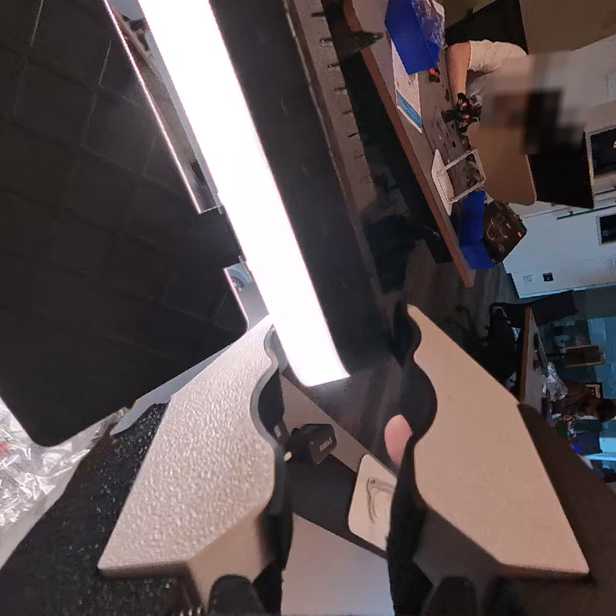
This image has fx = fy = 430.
<question>depth from camera for the spot at 557,364
A) 647 centimeters B) 1174 centimeters C) 2129 centimeters D) 357 centimeters</question>
<answer>D</answer>
<question>Which of the spot at 163,87 and the spot at 336,597 is at the front, depth-wise?
A) the spot at 336,597 B) the spot at 163,87</question>
<answer>B</answer>
<question>Of the spot at 201,394 and the spot at 468,221, which sits deeper in the scene?
A) the spot at 468,221 B) the spot at 201,394</question>
<answer>A</answer>
<question>what is distance of the spot at 603,32 to the camera
A) 366 centimeters B) 216 centimeters</question>
<answer>A</answer>
<question>How far is the spot at 468,221 located from the spot at 201,394?
A) 195 centimeters B) 115 centimeters</question>
<answer>A</answer>
<question>Estimate how far from the lens the spot at 298,4 is.
A) 22 centimeters B) 11 centimeters</question>
<answer>B</answer>
